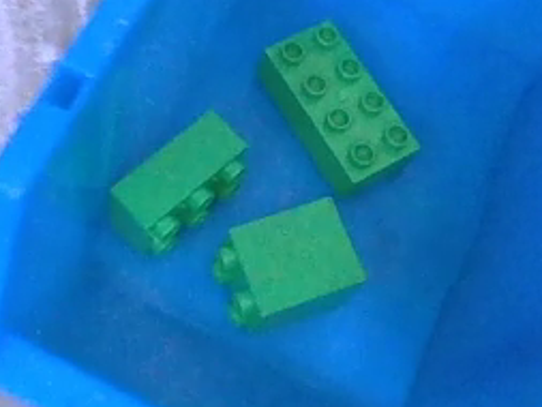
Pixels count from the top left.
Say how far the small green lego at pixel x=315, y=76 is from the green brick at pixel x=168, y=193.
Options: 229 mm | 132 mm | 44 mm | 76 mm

76 mm

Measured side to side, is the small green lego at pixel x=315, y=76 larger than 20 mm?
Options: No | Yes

Yes

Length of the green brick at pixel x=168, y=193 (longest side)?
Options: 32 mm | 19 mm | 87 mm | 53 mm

53 mm

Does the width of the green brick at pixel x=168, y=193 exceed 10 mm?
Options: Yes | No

Yes

